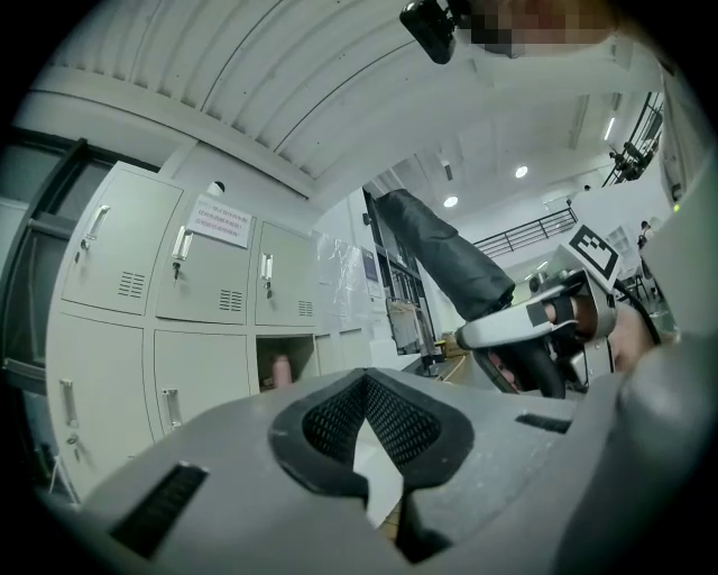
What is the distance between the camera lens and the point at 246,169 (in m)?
1.07

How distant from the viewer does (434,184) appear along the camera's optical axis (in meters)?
4.55

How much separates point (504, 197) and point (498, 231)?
4.698ft

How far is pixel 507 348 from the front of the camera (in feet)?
0.40

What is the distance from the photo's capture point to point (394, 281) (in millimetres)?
3638

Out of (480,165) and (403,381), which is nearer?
(403,381)

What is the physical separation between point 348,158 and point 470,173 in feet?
16.19

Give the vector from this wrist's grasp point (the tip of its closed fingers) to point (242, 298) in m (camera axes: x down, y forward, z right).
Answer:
(-0.014, 0.376, -0.386)

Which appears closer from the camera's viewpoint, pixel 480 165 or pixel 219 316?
pixel 219 316

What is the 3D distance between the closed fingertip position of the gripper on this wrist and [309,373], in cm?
75.9

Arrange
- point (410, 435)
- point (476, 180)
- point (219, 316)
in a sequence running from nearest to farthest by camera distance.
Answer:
1. point (410, 435)
2. point (219, 316)
3. point (476, 180)

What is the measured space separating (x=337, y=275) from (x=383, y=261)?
2593 mm

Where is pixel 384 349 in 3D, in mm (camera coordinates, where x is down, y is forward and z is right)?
(451, 1146, 172)

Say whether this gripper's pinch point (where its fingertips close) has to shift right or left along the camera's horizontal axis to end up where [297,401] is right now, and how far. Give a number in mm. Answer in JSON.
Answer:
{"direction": "left", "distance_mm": 35}

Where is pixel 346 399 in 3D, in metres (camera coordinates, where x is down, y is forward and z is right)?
(0.060, 0.079, -0.007)

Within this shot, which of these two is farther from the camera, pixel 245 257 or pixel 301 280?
pixel 301 280

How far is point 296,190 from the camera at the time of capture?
1.46 metres

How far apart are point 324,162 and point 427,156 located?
385.2 cm

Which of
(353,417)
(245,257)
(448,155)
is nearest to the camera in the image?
(353,417)

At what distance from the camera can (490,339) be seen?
0.12 meters

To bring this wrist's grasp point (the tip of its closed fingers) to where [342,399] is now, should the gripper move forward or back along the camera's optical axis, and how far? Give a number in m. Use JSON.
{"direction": "back", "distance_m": 0.033}

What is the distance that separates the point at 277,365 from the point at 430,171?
18.262 feet

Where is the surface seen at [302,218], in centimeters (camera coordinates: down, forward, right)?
(-63.0, 147.4, -53.5)

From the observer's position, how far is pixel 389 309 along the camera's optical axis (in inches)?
93.06

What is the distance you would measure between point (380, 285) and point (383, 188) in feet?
10.44

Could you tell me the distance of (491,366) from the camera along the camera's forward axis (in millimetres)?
130

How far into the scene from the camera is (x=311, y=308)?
2.341 feet
